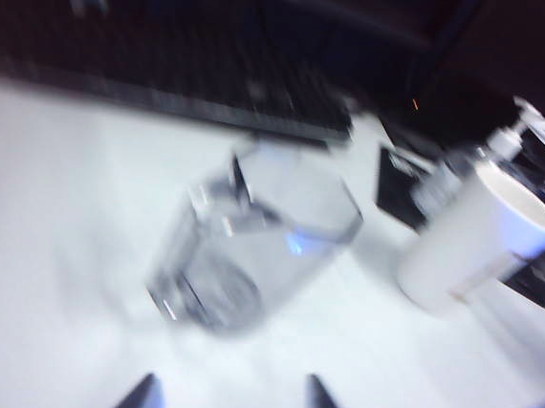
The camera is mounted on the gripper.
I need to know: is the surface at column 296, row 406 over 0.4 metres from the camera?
No.

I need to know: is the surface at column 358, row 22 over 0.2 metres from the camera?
Yes.

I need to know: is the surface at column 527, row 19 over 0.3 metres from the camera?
Yes.

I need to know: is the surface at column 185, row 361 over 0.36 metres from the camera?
No.

